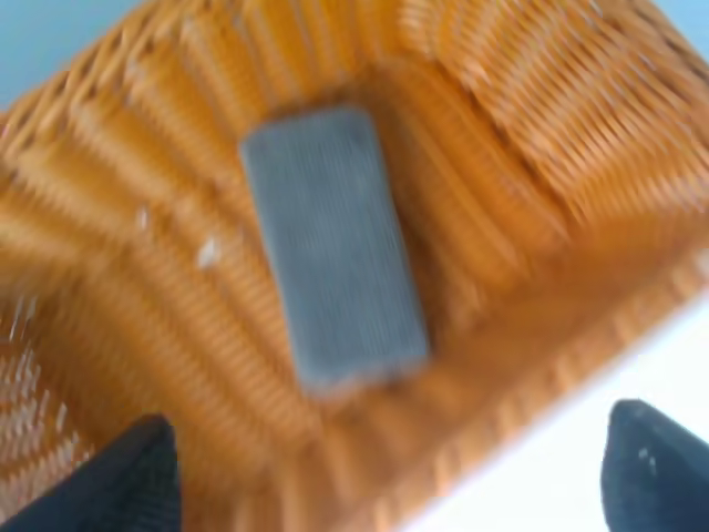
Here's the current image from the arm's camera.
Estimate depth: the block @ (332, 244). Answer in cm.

Estimated at 28.1 centimetres.

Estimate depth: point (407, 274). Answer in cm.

Estimated at 28.1 centimetres.

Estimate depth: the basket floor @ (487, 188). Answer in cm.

Estimated at 30.7 centimetres.

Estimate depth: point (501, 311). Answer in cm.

Estimated at 29.3 centimetres.

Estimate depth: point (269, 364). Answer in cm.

Estimated at 29.8 centimetres.

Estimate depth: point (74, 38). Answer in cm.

Estimated at 33.3 centimetres.

